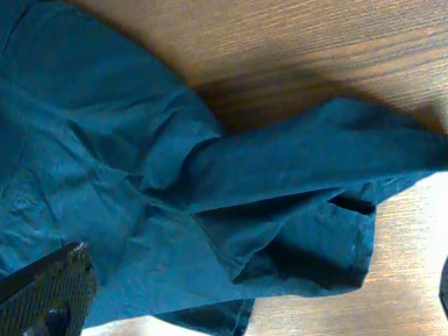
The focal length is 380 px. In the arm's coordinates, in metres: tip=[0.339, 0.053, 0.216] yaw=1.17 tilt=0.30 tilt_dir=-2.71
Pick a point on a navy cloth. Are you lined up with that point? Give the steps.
Navy cloth: pixel (222, 220)
Where the gripper would land: (326, 116)
Gap right in the picture: about -0.070 m
Gap up in the picture: about -0.078 m
Picture right, in the arm's axes = (cos(yaw), sin(yaw)) = (cos(1.17), sin(1.17)) = (0.390, 0.921)
Picture up, in the arm's axes = (-sin(yaw), cos(yaw)) = (-0.921, 0.390)
Move = gap right * picture right + gap up * picture up = -0.070 * (0.390, 0.921) + (-0.078) * (-0.921, 0.390) = (0.045, -0.095) m
New position = tip + move = (0.339, 0.053) + (0.045, -0.095) = (0.384, -0.042) m
Distance to move = sqrt(0.045^2 + (-0.095)^2) = 0.105 m
Lined up (within 0.02 m)? 0.105 >= 0.02, so no
